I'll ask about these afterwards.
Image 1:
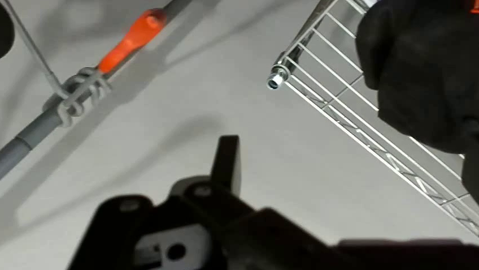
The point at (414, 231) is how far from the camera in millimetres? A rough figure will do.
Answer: about 883mm
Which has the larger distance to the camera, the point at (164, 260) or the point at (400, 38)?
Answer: the point at (400, 38)
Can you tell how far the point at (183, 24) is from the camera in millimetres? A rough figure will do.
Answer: about 1040mm
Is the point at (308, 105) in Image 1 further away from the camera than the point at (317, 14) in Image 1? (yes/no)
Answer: yes
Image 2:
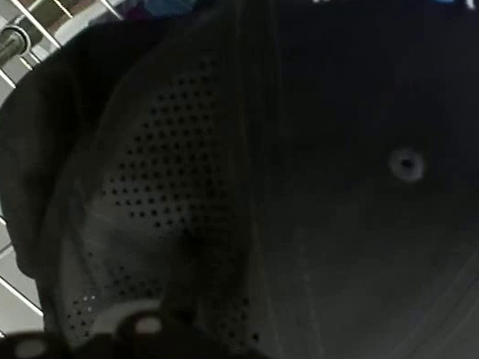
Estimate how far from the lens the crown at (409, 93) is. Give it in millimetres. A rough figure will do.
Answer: about 187mm
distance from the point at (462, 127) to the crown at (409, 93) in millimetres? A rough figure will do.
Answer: about 18mm
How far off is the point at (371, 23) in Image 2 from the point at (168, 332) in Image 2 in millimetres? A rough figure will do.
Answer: about 113mm
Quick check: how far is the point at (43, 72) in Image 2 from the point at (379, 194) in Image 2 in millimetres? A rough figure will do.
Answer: about 151mm
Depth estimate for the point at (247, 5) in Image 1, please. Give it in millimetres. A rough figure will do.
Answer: about 1162mm
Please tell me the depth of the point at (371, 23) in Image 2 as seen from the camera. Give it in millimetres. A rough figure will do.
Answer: about 187mm
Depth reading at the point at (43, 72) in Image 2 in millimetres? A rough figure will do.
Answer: about 270mm
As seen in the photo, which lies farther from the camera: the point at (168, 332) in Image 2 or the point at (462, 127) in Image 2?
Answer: the point at (462, 127) in Image 2
